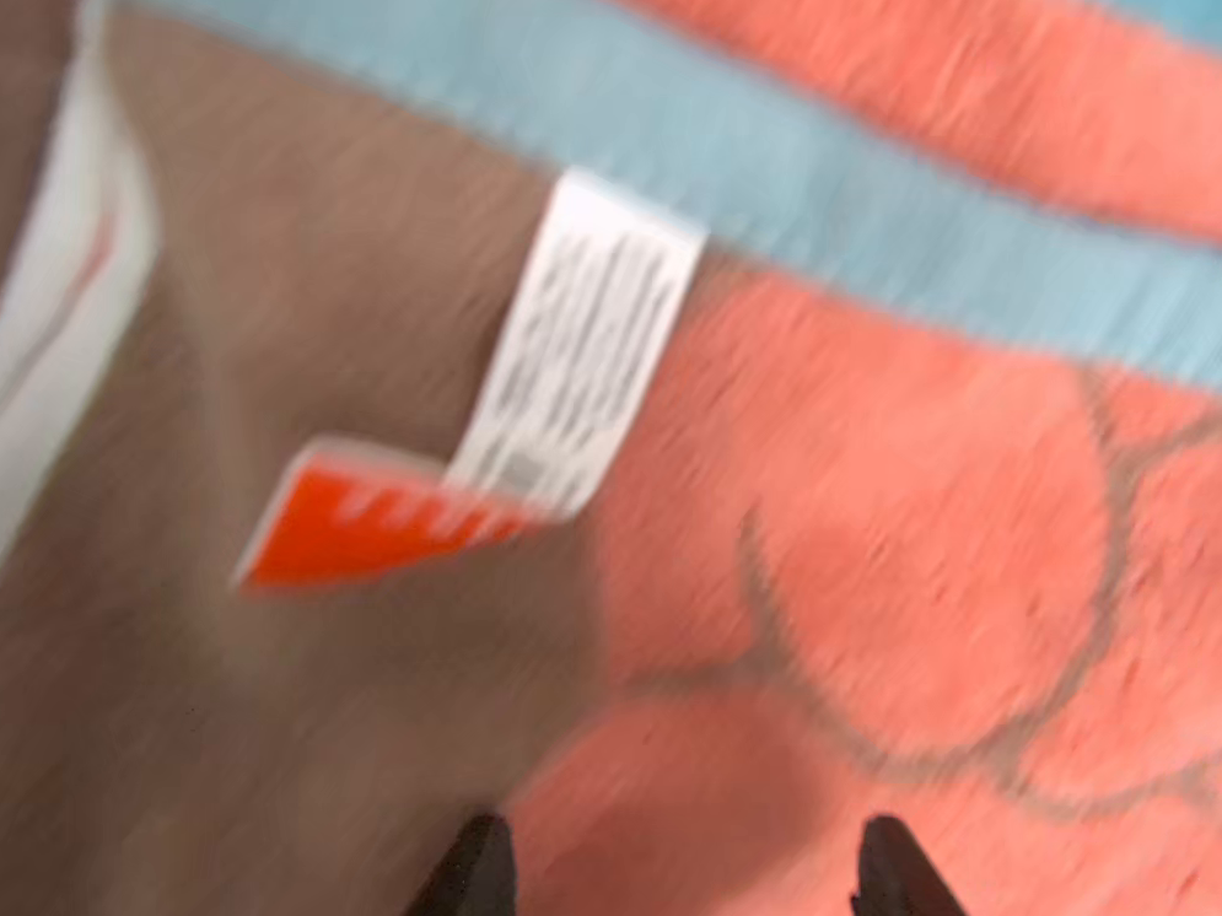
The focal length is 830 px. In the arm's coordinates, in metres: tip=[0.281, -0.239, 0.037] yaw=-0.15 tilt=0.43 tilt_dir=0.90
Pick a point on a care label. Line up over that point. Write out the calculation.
Care label: pixel (613, 259)
Where the gripper would land: (665, 832)
Gap right in the image ~ -0.008 m
Gap up in the image ~ 0.065 m
Image right, in the arm's axes = (cos(yaw), sin(yaw)) = (cos(-0.15), sin(-0.15)) = (0.989, -0.149)
Image up, in the arm's axes = (-sin(yaw), cos(yaw)) = (0.149, 0.989)
Move = gap right * image right + gap up * image up = -0.008 * (0.989, -0.149) + 0.065 * (0.149, 0.989) = (0.002, 0.065) m
Goal = tip + move = (0.281, -0.239) + (0.002, 0.065) = (0.283, -0.174) m
Distance to move = sqrt(0.002**2 + 0.065**2) = 0.065 m
Already lined up (within 0.02 m)? 0.065 >= 0.02, so no
